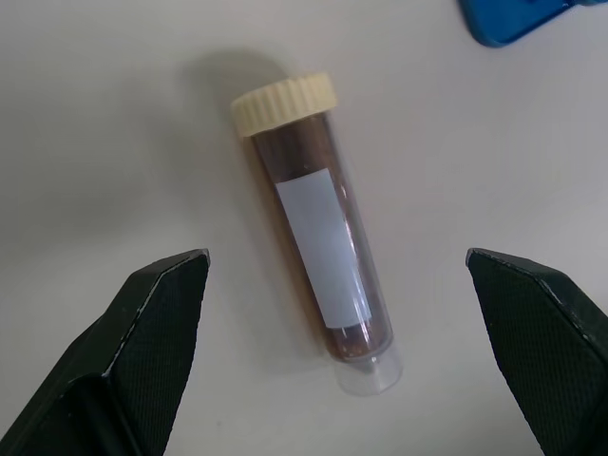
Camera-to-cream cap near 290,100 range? 12.1 cm
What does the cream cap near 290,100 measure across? 1.3 cm
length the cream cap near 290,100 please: 3.6 cm
